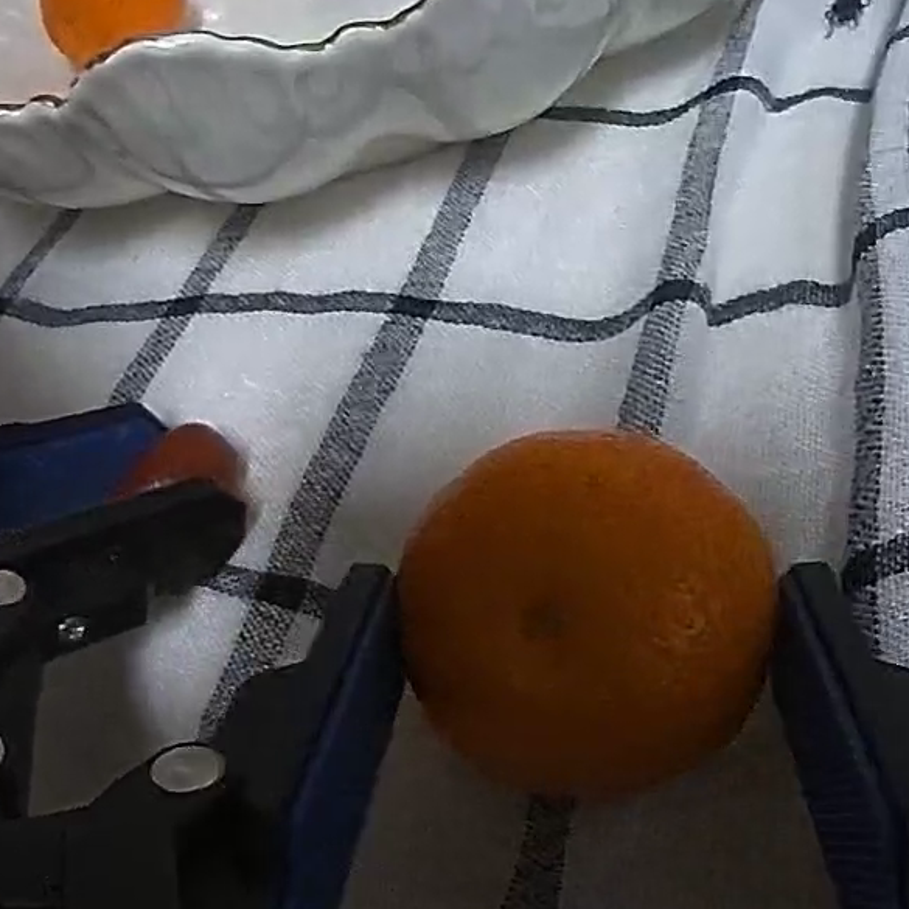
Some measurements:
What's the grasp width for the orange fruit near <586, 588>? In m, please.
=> 0.043 m
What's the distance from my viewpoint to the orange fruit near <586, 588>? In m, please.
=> 0.100 m
